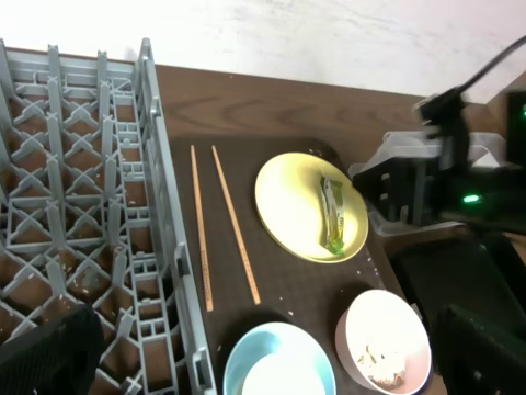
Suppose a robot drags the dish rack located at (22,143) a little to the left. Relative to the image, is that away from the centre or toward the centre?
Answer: Away from the centre
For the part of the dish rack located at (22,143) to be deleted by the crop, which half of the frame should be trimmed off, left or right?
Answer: Left
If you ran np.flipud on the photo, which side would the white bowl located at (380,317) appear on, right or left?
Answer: Right
